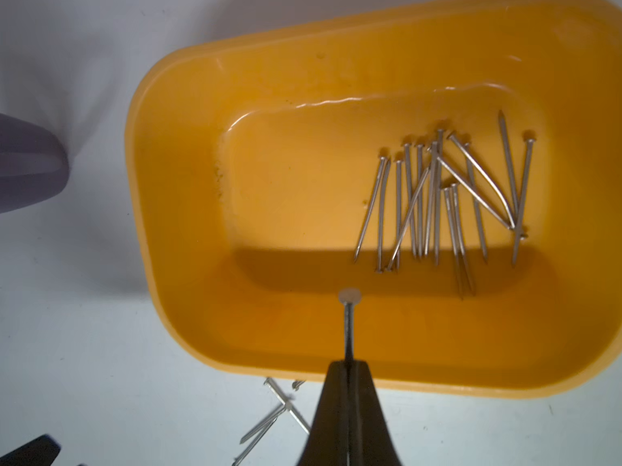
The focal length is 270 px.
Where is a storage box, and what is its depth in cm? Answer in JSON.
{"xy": [252, 324], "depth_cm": 18.6}
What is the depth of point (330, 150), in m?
0.19
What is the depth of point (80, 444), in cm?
29.1
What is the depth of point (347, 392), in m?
0.08
